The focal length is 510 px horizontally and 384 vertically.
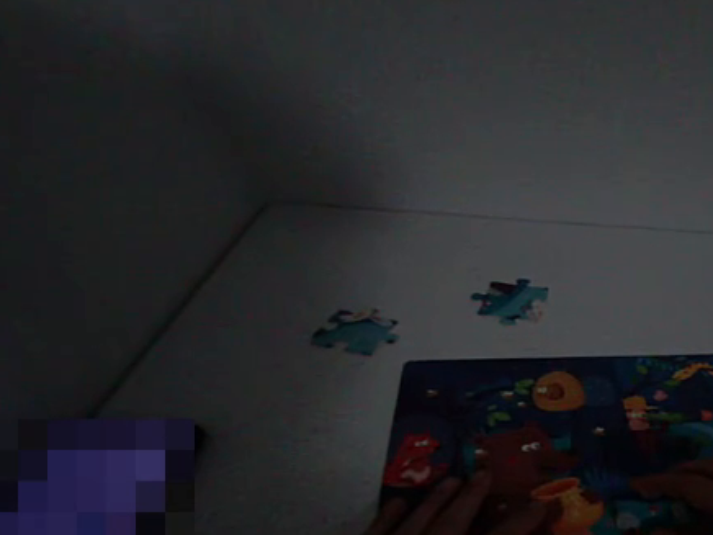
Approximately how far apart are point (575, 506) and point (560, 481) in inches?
0.84

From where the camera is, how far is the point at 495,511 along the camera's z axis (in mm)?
258

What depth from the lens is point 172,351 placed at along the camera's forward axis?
0.45m

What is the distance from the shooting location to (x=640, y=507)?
227 millimetres

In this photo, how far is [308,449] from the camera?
342 mm

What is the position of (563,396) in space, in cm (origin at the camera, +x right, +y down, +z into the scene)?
(12.2, 10.8, 31.5)

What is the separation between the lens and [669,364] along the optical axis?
313 mm

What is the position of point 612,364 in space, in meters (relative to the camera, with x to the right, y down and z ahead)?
(0.163, 0.083, 0.326)

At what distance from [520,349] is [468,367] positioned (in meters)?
0.04

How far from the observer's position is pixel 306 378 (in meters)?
0.39

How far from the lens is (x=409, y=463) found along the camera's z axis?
1.012ft

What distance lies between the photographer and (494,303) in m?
0.41

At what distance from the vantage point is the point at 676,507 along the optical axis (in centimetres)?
21.4

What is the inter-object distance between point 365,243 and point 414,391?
211mm

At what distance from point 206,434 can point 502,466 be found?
18.6 cm

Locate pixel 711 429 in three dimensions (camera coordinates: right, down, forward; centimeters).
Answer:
(20.8, 13.0, 25.9)
